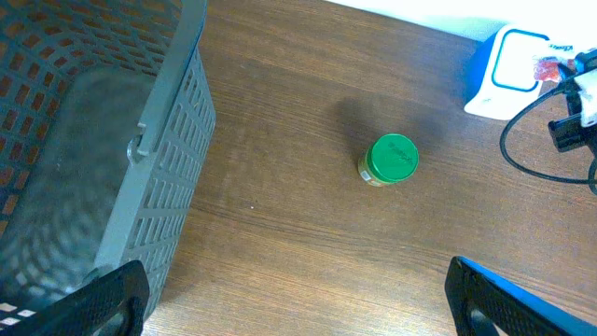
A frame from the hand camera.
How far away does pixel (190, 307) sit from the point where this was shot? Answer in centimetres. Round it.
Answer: Around 45 cm
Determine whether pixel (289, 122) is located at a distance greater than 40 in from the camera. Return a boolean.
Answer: False
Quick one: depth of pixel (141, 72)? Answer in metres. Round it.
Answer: Around 0.49 m
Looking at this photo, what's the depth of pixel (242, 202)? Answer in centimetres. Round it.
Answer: Around 48 cm
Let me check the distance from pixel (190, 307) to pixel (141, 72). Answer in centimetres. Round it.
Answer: Around 38 cm
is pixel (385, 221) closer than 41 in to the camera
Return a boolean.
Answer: True
